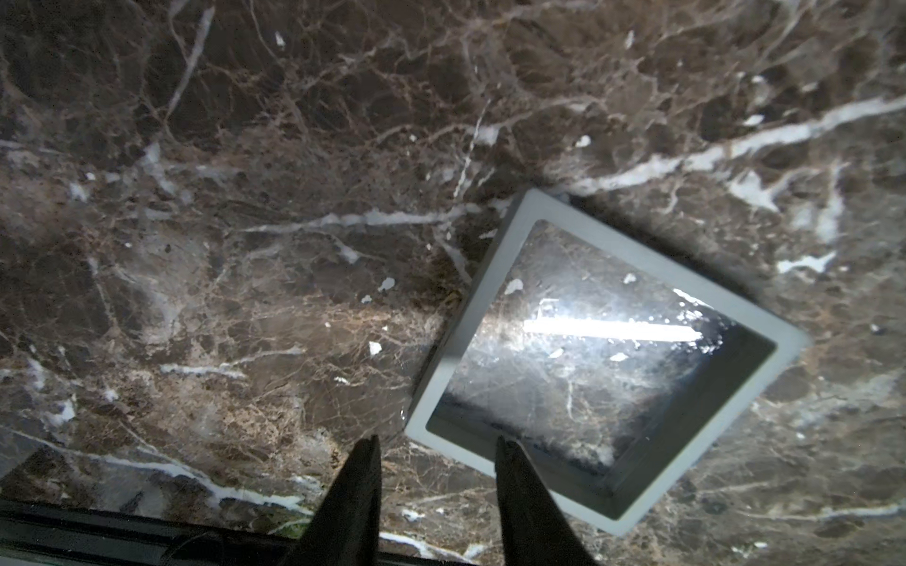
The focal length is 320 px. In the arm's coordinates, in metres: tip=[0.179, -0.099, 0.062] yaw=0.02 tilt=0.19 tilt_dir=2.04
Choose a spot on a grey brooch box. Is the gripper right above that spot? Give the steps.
Grey brooch box: at (605, 358)
Where the gripper would land: (451, 382)
Gap right in the picture ≈ 0.066 m
Gap up in the picture ≈ 0.003 m
Picture right, in the arm's axes = (cos(yaw), sin(yaw)) = (cos(0.02), sin(0.02)) = (1.000, 0.020)
Picture up, in the arm's axes = (-sin(yaw), cos(yaw)) = (-0.020, 1.000)
Move = gap right * picture right + gap up * picture up = 0.066 * (1.000, 0.020) + 0.003 * (-0.020, 1.000) = (0.066, 0.004) m
Target = tip + move = (0.179, -0.099) + (0.066, 0.004) = (0.245, -0.095) m
Distance to move = sqrt(0.066^2 + 0.004^2) = 0.066 m
Lined up (within 0.02 m)? 0.066 >= 0.02, so no
